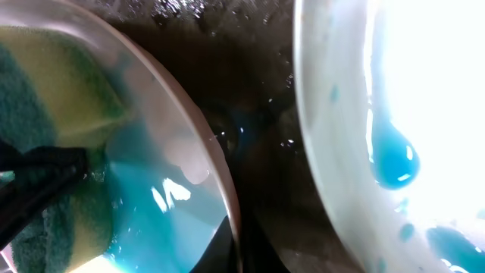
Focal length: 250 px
Prompt: I'd like the real length of the blue drop near [392, 155], please. Measure in cm. Leave out the unit.
Response: 2.0

Prompt: Depth reading at the blue drop near [392, 155]? Measure in cm. Leave out the unit.
Response: 6.8

